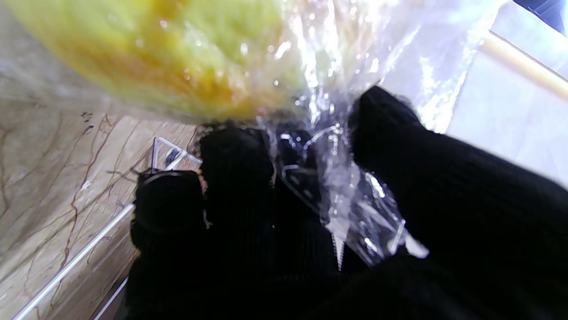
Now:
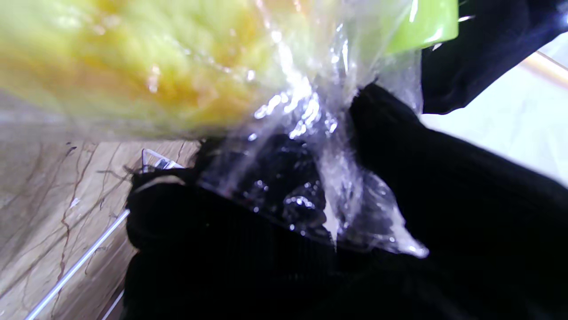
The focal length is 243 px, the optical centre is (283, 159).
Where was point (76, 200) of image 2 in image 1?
[87, 183]
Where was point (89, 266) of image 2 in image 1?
[91, 255]
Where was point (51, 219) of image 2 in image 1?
[62, 201]
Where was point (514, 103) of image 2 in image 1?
[518, 114]
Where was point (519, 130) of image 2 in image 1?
[524, 141]
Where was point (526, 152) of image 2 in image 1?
[530, 163]
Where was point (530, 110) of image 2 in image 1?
[534, 122]
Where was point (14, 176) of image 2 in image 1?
[31, 149]
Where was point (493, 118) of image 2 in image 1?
[498, 128]
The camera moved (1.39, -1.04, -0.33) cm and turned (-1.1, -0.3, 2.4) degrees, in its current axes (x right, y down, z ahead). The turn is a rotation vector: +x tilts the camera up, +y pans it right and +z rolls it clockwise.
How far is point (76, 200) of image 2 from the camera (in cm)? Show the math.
Same point in image 1: (87, 183)
Lens distortion: small
Corrected for the turn = (87, 183) rotated by (1.1, 0.3, -2.4) degrees = (91, 186)
Disparity in x = 91 - 76 = 15 px
Pixels from centre = 91 - 283 = -192 px
Depth = (focal length · move right - pixels from centre · move ahead) / disparity = (243 · 1.39 - (-192) · (-0.33)) / 15 = (337.77 - 63.36) / 15 = 274.41 / 15 = 18.3 cm
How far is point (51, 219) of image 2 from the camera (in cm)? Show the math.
Same point in image 1: (62, 201)
Lens distortion: small
Corrected for the turn = (62, 201) rotated by (1.1, 0.3, -2.4) degrees = (67, 205)
Disparity in x = 67 - 51 = 16 px
Pixels from centre = 67 - 283 = -216 px
Depth = (focal length · move right - pixels from centre · move ahead) / disparity = (243 · 1.39 - (-216) · (-0.33)) / 16 = (337.77 - 71.28) / 16 = 266.49 / 16 = 16.7 cm
